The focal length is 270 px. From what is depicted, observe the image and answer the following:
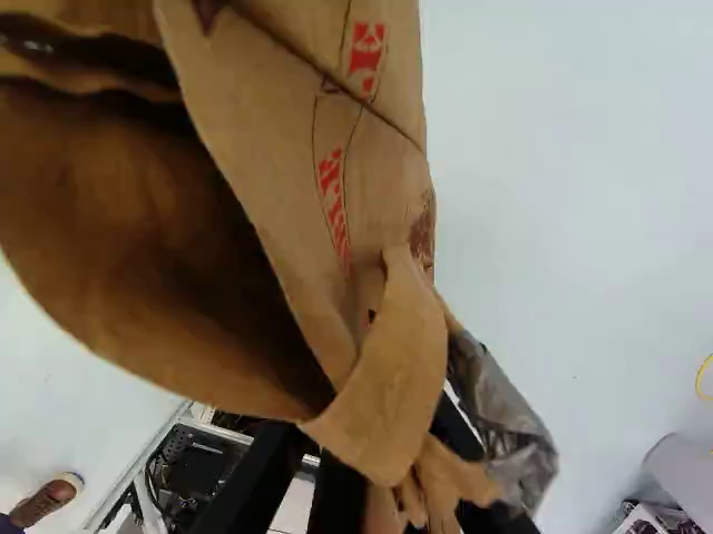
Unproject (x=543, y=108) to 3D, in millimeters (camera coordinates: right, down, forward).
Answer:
(434, -417, 643)

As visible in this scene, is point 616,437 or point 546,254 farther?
point 616,437

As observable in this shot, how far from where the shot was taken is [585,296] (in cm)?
79.4

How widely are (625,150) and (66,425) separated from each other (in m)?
1.817

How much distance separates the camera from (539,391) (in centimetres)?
88.0

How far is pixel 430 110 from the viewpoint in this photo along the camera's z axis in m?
0.629

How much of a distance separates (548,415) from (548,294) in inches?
17.76

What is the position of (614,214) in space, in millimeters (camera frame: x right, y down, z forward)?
(695, -179, 732)

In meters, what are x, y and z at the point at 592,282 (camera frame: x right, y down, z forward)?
(0.672, 0.012, 0.782)

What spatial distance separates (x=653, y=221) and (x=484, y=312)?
0.552m

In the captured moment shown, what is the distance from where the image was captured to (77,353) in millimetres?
717

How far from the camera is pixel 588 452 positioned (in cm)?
97.5

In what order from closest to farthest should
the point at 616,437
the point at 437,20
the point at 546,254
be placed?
the point at 437,20 < the point at 546,254 < the point at 616,437

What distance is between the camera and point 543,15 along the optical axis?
1.921ft

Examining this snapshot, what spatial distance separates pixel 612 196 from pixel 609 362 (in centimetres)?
54.2

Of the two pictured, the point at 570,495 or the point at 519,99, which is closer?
the point at 519,99

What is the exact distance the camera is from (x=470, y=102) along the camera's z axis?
629 mm

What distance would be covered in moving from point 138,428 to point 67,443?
0.836ft

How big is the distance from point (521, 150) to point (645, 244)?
1.624 ft

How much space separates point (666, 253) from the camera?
2.557ft

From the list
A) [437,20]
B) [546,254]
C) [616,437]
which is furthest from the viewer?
[616,437]

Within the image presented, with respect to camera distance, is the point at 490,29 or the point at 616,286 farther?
the point at 616,286

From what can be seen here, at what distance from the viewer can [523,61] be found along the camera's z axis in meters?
0.611
